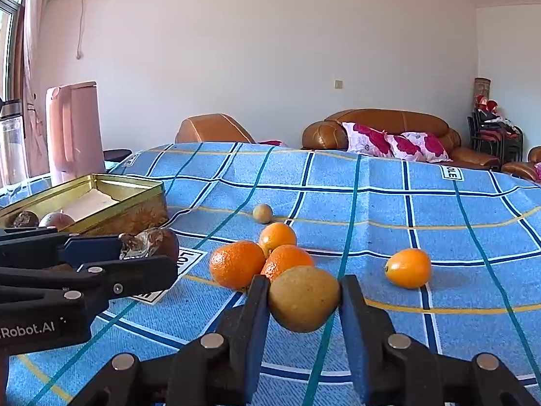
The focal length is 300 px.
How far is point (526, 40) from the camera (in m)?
2.770
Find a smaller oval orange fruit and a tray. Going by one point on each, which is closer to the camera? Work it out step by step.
Smaller oval orange fruit: pixel (408, 267), depth ≈ 23.6 cm
Tray: pixel (140, 208), depth ≈ 32.4 cm
Compare the depths: 23.6 < 32.4
Closer to the camera: smaller oval orange fruit
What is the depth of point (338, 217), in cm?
39.1
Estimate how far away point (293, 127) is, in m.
2.847
